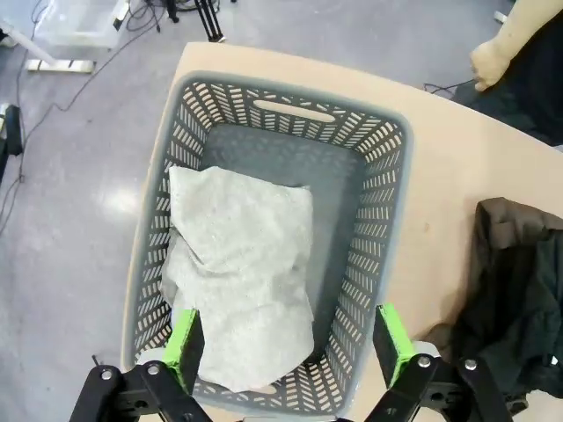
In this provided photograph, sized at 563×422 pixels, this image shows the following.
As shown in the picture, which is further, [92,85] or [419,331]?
[92,85]

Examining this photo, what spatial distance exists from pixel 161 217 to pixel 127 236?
1109 mm

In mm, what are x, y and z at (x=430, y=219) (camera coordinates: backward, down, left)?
(-394, 8, -201)

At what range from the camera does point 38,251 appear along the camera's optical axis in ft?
4.106

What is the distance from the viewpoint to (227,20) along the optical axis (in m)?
1.272

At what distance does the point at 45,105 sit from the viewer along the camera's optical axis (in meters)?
1.264

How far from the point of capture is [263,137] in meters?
0.386

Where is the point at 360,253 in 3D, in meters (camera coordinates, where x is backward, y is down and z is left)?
(-0.340, 0.044, -0.088)

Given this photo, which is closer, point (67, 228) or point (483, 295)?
point (483, 295)

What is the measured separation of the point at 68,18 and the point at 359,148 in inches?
69.76

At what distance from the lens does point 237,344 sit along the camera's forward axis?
27.9 centimetres

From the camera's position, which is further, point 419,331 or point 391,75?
point 391,75

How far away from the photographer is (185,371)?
10.3 centimetres

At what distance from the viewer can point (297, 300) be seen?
34.0 cm

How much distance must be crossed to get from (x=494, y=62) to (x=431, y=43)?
0.996 m

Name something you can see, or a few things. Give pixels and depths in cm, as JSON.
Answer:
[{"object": "basket", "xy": [387, 221], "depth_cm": 28.1}]

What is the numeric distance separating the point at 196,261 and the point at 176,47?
1347 millimetres

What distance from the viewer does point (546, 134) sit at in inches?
19.48
